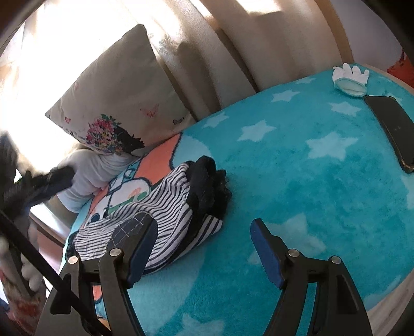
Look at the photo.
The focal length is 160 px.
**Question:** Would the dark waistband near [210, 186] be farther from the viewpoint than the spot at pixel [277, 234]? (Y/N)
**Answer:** Y

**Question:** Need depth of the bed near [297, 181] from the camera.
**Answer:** About 13.3 centimetres from the camera.

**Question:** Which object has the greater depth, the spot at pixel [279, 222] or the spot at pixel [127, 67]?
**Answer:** The farther one is the spot at pixel [127, 67].

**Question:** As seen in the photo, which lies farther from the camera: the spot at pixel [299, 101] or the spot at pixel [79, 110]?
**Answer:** That's the spot at pixel [79, 110].

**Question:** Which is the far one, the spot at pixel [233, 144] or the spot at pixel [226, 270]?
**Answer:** It's the spot at pixel [233, 144].

